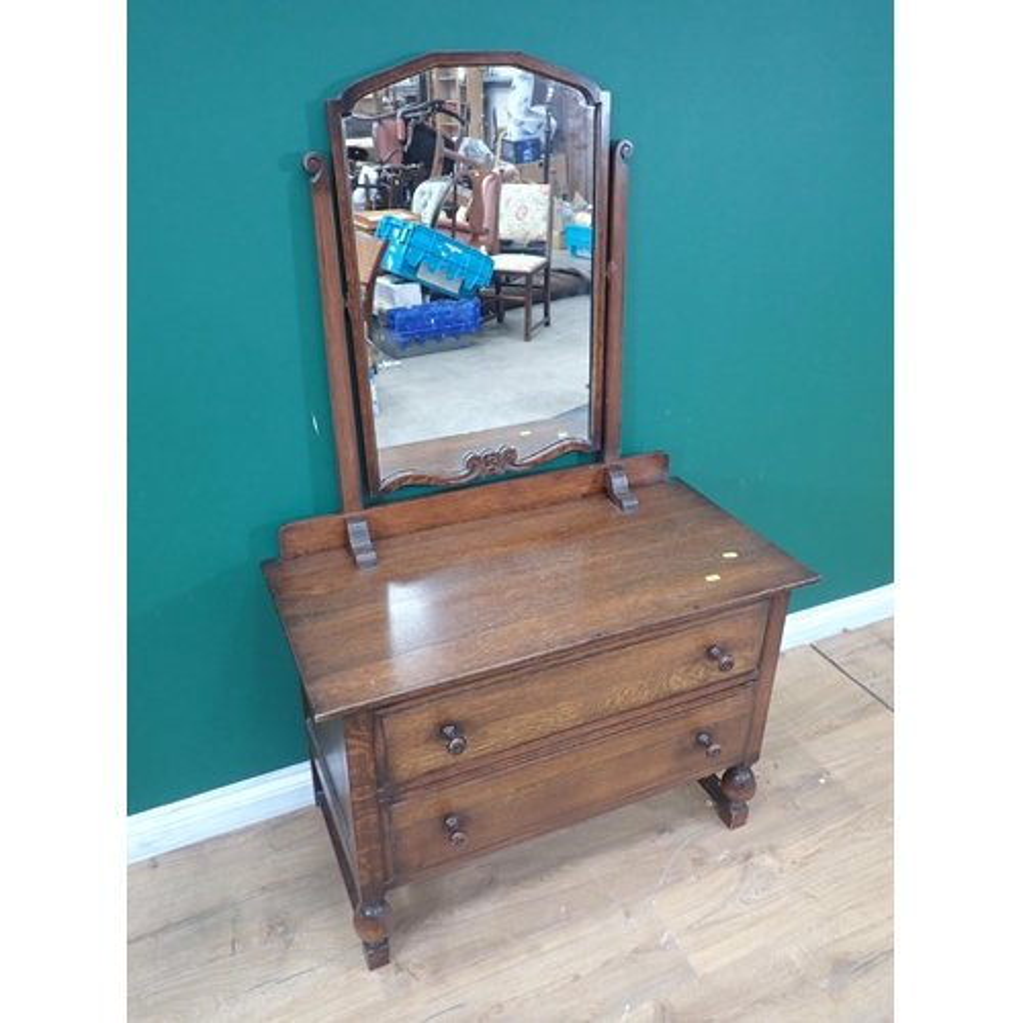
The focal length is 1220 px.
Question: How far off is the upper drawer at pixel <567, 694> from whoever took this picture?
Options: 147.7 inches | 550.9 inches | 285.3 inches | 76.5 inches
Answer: 76.5 inches

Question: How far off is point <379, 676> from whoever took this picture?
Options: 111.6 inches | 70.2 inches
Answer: 70.2 inches

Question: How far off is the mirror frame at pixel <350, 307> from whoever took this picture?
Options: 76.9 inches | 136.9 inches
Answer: 76.9 inches

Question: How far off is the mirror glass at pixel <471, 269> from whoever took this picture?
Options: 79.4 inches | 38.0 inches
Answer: 79.4 inches

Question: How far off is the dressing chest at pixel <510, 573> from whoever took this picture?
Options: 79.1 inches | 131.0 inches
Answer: 79.1 inches

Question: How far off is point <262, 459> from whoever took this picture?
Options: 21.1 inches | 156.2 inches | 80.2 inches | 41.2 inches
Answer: 80.2 inches

